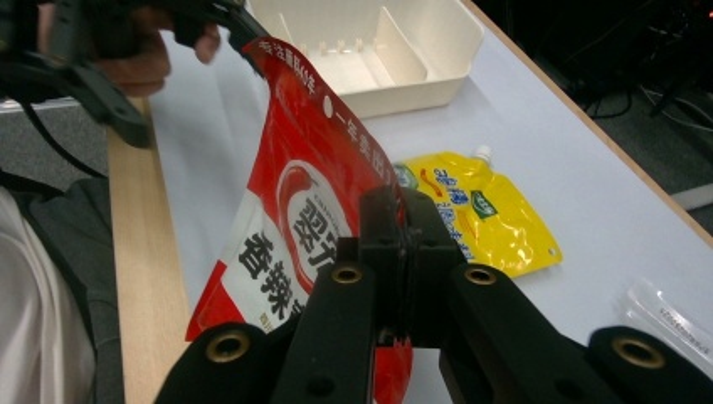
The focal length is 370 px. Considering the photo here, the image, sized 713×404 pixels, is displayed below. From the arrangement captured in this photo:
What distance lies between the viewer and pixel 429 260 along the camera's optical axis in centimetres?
7.8

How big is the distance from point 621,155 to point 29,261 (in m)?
0.64

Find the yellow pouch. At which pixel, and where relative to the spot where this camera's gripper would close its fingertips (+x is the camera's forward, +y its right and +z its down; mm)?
(480,209), offset (239, 111, 1)

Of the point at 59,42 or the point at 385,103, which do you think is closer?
the point at 59,42

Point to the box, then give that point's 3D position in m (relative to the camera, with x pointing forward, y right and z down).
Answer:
(396, 51), at (0.440, 0.048, -0.181)

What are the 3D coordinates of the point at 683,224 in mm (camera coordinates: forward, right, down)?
(396, 357, 25)

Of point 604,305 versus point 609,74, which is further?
point 609,74

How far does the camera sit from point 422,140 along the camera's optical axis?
0.41 meters

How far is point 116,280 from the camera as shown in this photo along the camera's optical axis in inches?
11.81

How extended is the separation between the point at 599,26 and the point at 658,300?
1.36 m

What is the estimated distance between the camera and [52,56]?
0.16 meters

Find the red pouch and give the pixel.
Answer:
(286, 209)

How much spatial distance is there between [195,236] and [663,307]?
42.4 cm

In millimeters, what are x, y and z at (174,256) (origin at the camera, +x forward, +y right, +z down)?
(309, -154, 47)

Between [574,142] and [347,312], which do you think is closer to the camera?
[347,312]

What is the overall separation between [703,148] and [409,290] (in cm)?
204.5

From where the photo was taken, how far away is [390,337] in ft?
0.27

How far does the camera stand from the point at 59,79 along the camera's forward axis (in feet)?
0.55

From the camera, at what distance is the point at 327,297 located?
6.7 centimetres

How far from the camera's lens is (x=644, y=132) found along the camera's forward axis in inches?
60.14
